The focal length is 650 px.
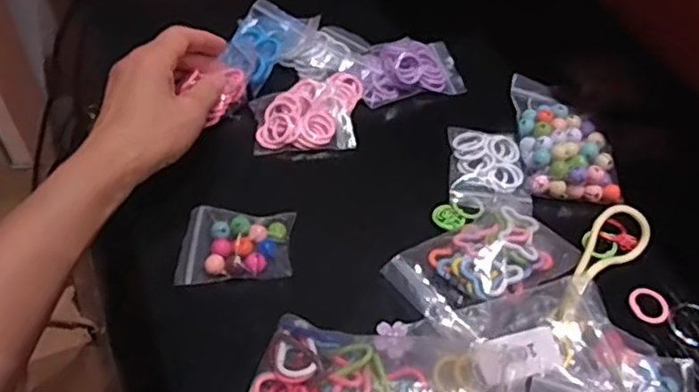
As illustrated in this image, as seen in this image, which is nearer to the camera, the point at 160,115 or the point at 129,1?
the point at 160,115

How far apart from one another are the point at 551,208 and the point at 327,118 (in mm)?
184

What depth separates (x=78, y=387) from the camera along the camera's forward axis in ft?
2.177

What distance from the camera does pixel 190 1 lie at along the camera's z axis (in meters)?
0.640

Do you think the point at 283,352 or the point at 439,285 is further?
the point at 439,285

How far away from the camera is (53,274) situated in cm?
36.7

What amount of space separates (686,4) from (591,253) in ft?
0.970

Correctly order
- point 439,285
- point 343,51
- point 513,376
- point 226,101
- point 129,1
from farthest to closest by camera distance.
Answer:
point 129,1 > point 343,51 > point 226,101 > point 439,285 > point 513,376

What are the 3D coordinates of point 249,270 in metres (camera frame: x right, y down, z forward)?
(-0.065, 0.048, 0.419)

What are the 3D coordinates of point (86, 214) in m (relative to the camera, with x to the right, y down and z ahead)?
(-0.158, 0.011, 0.390)

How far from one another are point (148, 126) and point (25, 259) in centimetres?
11.4

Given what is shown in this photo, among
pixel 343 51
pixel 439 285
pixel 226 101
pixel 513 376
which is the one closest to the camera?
pixel 513 376

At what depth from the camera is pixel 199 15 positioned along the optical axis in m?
0.648

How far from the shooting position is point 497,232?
1.417 ft

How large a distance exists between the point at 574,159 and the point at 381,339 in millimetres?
205

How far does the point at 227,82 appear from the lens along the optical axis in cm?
51.0

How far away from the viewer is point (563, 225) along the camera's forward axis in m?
0.486

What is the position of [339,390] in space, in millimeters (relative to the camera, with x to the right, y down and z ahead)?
(-6, 110, 364)

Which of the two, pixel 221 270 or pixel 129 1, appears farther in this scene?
pixel 129 1

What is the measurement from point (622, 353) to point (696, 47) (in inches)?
12.81

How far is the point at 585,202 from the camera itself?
0.483 meters

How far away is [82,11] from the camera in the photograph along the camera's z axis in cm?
60.3

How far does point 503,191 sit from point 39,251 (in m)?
0.307
